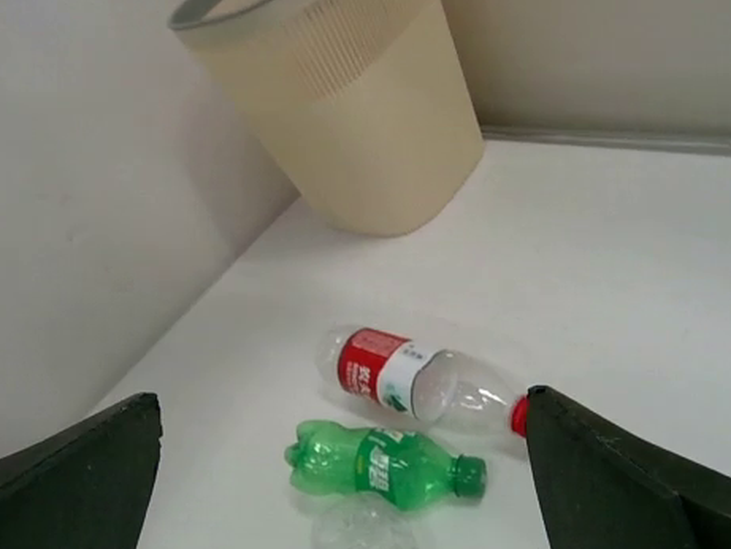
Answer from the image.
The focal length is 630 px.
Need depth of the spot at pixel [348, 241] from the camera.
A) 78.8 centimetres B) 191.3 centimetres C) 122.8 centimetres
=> A) 78.8 centimetres
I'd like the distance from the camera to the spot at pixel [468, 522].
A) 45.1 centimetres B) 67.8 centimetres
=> A) 45.1 centimetres
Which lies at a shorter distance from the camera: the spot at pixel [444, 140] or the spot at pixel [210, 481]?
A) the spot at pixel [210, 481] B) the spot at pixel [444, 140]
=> A) the spot at pixel [210, 481]
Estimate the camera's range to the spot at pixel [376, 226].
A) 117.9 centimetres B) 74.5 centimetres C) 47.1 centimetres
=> B) 74.5 centimetres
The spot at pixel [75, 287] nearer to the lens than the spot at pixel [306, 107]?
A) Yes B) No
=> B) No
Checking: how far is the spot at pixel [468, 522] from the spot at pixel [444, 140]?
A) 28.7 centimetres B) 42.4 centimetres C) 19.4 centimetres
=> B) 42.4 centimetres
